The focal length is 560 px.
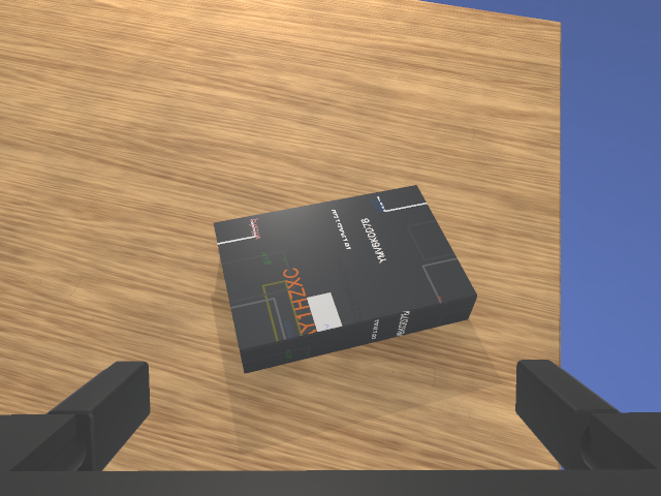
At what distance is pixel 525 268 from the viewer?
1.487ft

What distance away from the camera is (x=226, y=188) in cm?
50.2

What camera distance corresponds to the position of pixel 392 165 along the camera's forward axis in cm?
52.8

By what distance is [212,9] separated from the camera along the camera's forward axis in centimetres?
70.8

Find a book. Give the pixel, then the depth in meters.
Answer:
[339, 276], 0.403 meters

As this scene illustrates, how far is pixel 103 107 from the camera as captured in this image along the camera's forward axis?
57.3 centimetres

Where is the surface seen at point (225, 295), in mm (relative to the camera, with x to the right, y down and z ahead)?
(-81, 36, 428)

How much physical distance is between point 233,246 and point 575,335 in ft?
4.317

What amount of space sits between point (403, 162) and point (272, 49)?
239 millimetres

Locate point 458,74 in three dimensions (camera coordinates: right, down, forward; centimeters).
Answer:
(14.4, -19.6, 62.9)

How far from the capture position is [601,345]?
1.470m

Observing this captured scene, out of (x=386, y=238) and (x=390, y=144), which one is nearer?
(x=386, y=238)

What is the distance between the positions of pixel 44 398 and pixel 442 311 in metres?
0.277

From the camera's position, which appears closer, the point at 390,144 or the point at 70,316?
the point at 70,316

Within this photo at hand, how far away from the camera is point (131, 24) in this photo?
68.0 centimetres

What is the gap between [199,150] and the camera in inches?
21.05

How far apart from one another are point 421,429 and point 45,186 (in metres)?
0.383
